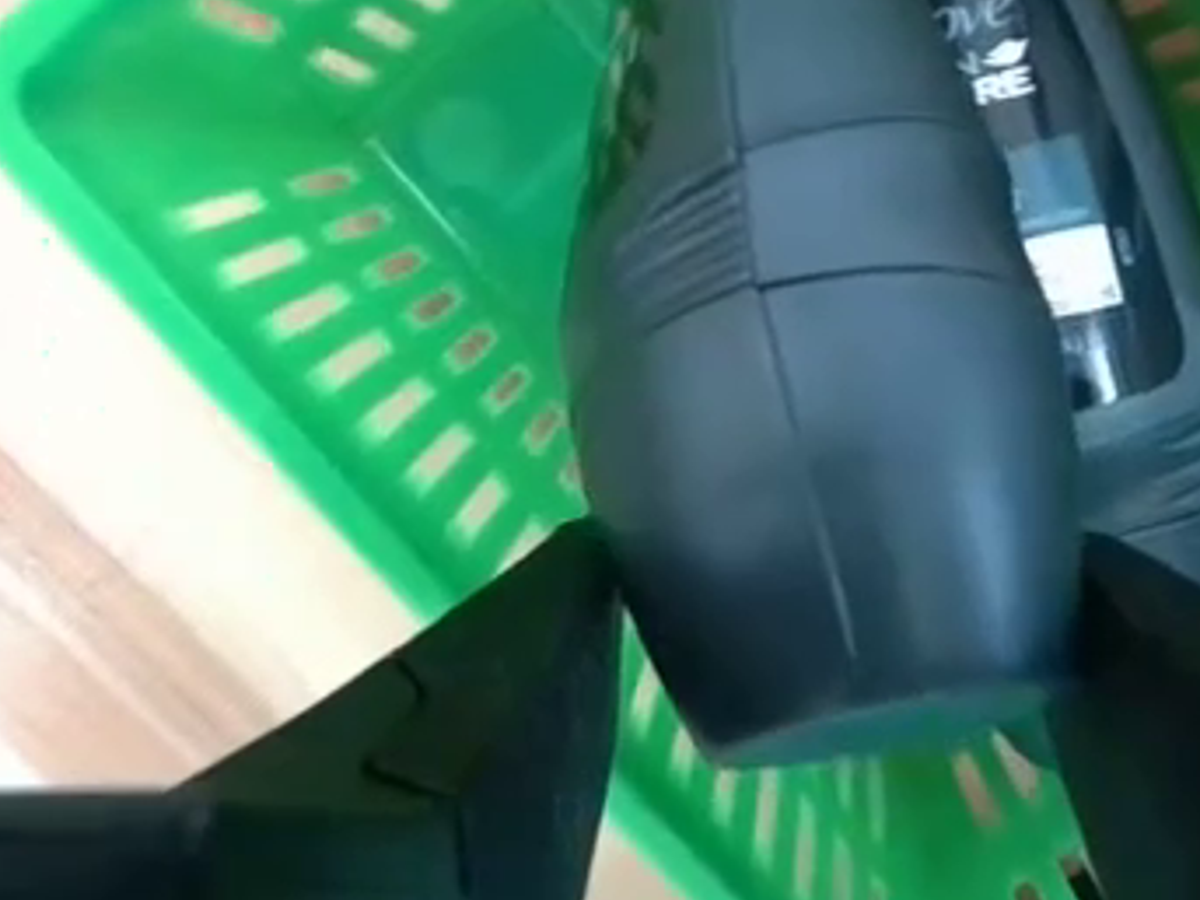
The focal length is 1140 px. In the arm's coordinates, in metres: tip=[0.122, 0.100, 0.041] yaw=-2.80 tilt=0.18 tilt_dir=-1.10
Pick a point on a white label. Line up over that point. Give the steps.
White label: at (1054, 225)
Where the gripper would land: (830, 561)
Offset right in the picture ≈ 0.024 m
Offset up in the picture ≈ 0.031 m
Picture right, in the arm's axes = (cos(yaw), sin(yaw)) = (cos(-2.80), sin(-2.80)) = (-0.942, -0.335)
Picture up, in the arm's axes = (-sin(yaw), cos(yaw)) = (0.335, -0.942)
Move = offset right × picture right + offset up × picture up = 0.024 × (-0.942, -0.335) + 0.031 × (0.335, -0.942) = (-0.012, -0.037) m
Target = tip + move = (0.122, 0.100) + (-0.012, -0.037) = (0.110, 0.063) m
Distance to move = √((-0.012)² + (-0.037)²) = 0.039 m
Lined up already (within 0.02 m)? 0.039 ≥ 0.02, so no
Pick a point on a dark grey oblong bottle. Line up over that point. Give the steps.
Dark grey oblong bottle: at (809, 397)
Where the gripper would land: (830, 561)
Offset right in the picture ≈ -0.003 m
Offset up in the picture ≈ 0.020 m
Picture right, in the arm's axes = (cos(yaw), sin(yaw)) = (cos(-2.80), sin(-2.80)) = (-0.942, -0.335)
Picture up, in the arm's axes = (-sin(yaw), cos(yaw)) = (0.335, -0.942)
Move = offset right × picture right + offset up × picture up = -0.003 × (-0.942, -0.335) + 0.020 × (0.335, -0.942) = (0.010, -0.018) m
Target = tip + move = (0.122, 0.100) + (0.010, -0.018) = (0.132, 0.082) m
Distance to move = √(0.010² + (-0.018)²) = 0.021 m
Lined up already (within 0.02 m)? 0.021 ≥ 0.02, so no
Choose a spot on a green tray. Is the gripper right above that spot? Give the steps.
Green tray: at (232, 120)
Where the gripper would land: (830, 561)
Offset right in the picture ≈ -0.066 m
Offset up in the picture ≈ 0.042 m
Picture right, in the arm's axes = (cos(yaw), sin(yaw)) = (cos(-2.80), sin(-2.80)) = (-0.942, -0.335)
Picture up, in the arm's axes = (-sin(yaw), cos(yaw)) = (0.335, -0.942)
Move = offset right × picture right + offset up × picture up = -0.066 × (-0.942, -0.335) + 0.042 × (0.335, -0.942) = (0.076, -0.017) m
Target = tip + move = (0.122, 0.100) + (0.076, -0.017) = (0.198, 0.083) m
Distance to move = √(0.076² + (-0.017)²) = 0.078 m
Lined up (within 0.02 m)? 0.078 ≥ 0.02, so no
